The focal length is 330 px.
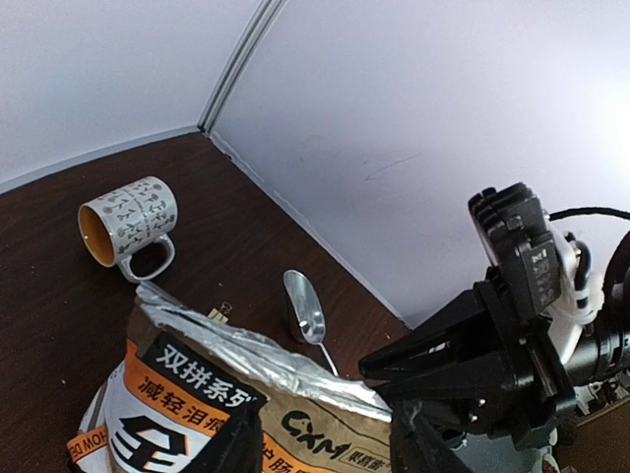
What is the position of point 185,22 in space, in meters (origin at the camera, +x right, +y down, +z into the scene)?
(-0.235, -0.381, 0.442)

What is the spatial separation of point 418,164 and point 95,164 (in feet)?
1.913

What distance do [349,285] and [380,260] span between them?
102 millimetres

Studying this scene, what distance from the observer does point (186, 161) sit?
0.603m

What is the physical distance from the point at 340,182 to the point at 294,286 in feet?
0.928

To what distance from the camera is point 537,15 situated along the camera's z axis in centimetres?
38.5

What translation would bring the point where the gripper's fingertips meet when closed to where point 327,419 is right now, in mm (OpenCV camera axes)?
(1, 28, 49)

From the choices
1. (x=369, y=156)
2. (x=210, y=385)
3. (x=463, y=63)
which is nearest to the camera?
(x=210, y=385)

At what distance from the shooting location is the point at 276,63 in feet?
2.016

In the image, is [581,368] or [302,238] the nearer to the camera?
[581,368]

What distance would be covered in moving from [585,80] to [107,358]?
815mm

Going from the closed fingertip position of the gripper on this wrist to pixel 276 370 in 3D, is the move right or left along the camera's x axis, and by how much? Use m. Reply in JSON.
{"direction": "left", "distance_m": 0.020}

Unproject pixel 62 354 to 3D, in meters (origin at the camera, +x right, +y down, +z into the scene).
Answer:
(-0.293, 0.121, 0.280)

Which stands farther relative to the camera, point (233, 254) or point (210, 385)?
point (233, 254)

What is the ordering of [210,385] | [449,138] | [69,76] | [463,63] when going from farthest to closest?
[449,138]
[463,63]
[69,76]
[210,385]

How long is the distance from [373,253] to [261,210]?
255 millimetres

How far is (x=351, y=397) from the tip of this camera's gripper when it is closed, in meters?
0.045

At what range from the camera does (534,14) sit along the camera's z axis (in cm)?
38.7

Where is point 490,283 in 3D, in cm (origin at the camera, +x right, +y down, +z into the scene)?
(9.8, 2.1, 17.7)

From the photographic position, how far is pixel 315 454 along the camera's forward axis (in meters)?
0.147

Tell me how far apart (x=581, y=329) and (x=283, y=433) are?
0.525 ft

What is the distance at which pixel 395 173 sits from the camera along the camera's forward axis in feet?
2.033

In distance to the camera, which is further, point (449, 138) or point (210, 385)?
point (449, 138)

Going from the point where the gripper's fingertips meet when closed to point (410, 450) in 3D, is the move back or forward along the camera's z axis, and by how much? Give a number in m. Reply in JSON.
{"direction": "back", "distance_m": 0.023}

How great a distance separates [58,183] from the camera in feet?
1.298

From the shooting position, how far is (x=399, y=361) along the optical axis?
0.184 metres

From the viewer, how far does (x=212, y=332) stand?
0.414 feet
